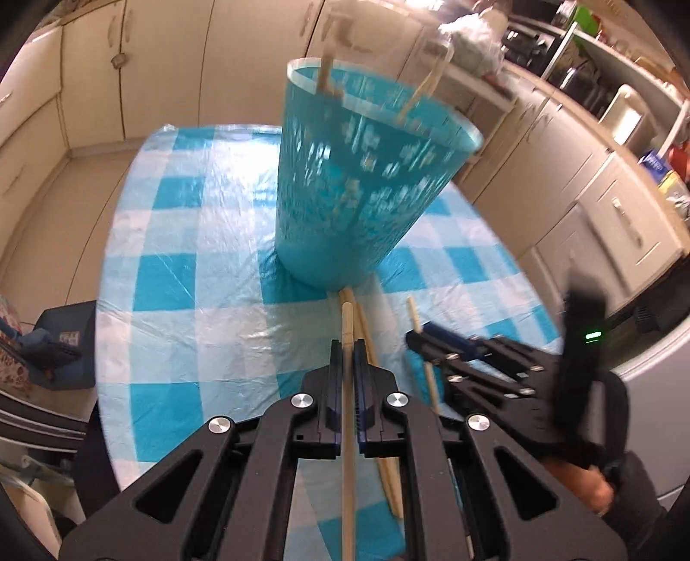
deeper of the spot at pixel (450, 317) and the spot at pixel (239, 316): spot at pixel (450, 317)
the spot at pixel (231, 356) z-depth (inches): 6.8
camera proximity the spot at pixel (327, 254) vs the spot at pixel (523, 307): spot at pixel (327, 254)
